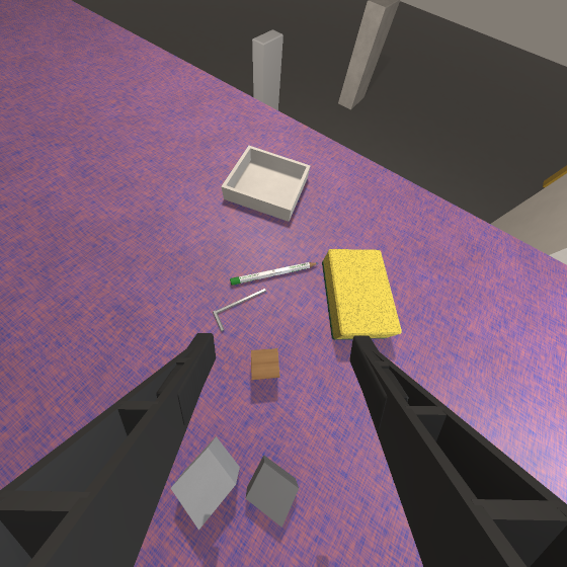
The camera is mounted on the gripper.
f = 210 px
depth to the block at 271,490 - 18.9 cm
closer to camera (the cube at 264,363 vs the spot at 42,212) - The cube at 264,363
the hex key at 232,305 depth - 26.9 cm
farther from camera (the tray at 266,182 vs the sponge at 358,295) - The tray
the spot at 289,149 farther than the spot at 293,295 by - 11.8 cm
